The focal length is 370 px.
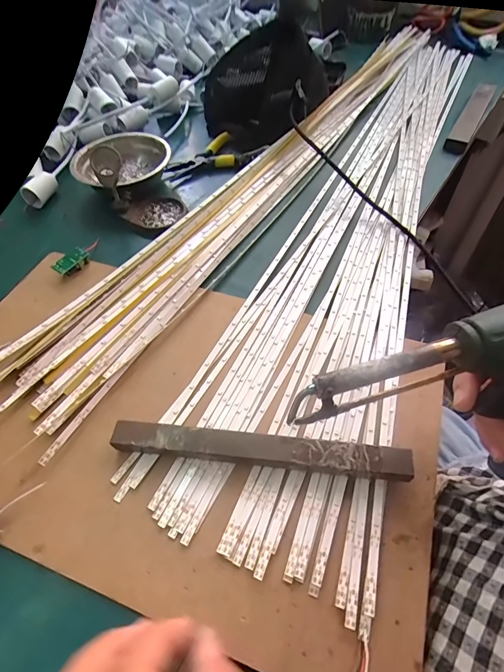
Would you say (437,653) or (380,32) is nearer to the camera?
(437,653)

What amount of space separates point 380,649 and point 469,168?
2.999ft

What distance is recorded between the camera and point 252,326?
1.186ft

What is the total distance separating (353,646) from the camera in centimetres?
21.7

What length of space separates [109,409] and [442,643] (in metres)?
0.28

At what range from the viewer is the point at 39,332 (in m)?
0.35

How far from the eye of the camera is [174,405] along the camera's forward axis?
311mm

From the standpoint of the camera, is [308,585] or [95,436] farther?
[95,436]

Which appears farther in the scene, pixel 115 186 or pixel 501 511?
pixel 115 186

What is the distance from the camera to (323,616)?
8.90 inches

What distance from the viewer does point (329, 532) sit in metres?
0.25

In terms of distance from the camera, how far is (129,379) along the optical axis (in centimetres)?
32.8

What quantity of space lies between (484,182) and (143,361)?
0.95m

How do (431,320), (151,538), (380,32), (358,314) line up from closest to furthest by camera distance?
(151,538)
(358,314)
(380,32)
(431,320)

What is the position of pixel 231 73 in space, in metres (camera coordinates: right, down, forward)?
(-0.030, -0.391, 0.558)

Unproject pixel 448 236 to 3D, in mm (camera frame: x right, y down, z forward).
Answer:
(619, -313, 1177)

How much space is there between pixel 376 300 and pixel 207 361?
175 millimetres

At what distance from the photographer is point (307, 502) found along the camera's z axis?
0.865ft

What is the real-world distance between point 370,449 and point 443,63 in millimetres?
599

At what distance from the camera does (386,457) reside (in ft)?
0.86

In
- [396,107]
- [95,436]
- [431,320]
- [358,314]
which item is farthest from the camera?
[431,320]

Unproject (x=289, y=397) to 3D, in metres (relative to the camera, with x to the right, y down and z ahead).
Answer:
(0.031, 0.052, 0.314)

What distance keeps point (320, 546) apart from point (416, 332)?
0.96m
